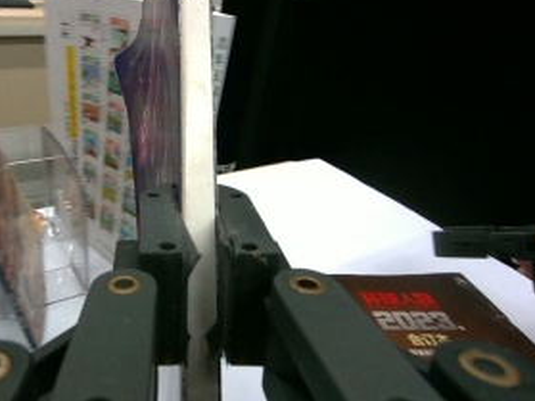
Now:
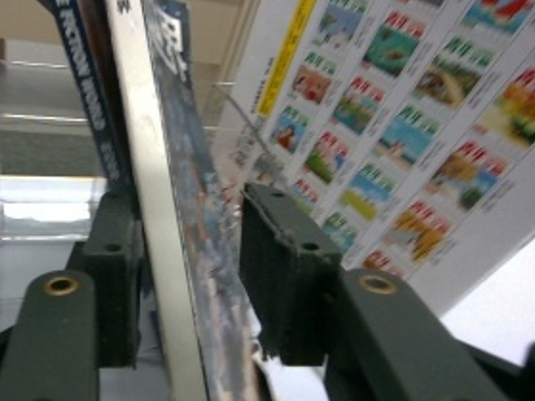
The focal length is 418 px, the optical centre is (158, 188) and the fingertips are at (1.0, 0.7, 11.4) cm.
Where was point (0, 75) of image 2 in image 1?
out of view
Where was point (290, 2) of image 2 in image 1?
[63, 67]
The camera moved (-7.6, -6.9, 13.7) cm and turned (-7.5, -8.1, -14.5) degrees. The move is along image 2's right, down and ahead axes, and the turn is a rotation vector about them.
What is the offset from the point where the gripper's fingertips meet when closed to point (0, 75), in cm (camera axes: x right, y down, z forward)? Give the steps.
In image 1: out of view, so can't triangulate
Depth by eye ≈ 26.7 cm
Right of the camera = (x - centre x) * depth / focal length = (0 - 158) * 26.7 / 418 = -10.1 cm
Down from the camera = (y - centre y) * depth / focal length = (75 - 188) * 26.7 / 418 = -7.2 cm
From the fingertips = (right, down, depth) - fingertips = (-10.1, -7.2, 26.7) - (1.0, 0.7, 11.4) = (-11.1, -7.9, 15.3) cm
Would the fingertips close on that exact spot? no
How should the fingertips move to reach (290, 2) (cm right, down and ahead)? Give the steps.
In image 1: (63, 67)
Lens distortion: small
Corrected for the turn = (63, 67) rotated by (7.5, 8.1, 14.5) degrees = (161, -5)
Disparity in x = 161 - 290 = -129 px
Pixels from centre = 161 - 158 = 3 px
Depth = (focal length * move right - pixels from centre * move ahead) / disparity = (418 * (-7.6) - 3 * 13.7) / (-129) = (-3176.8 - 41.1) / (-129) = -3217.9 / (-129) = 24.9 cm
Right of the camera = (x - centre x) * depth / focal length = (290 - 158) * 24.9 / 418 = 7.9 cm
Down from the camera = (y - centre y) * depth / focal length = (2 - 188) * 24.9 / 418 = -11.1 cm
From the fingertips = (right, down, depth) - fingertips = (7.9, -11.1, 24.9) - (1.0, 0.7, 11.4) = (6.9, -11.8, 13.5) cm
Would the fingertips close on that exact spot? no
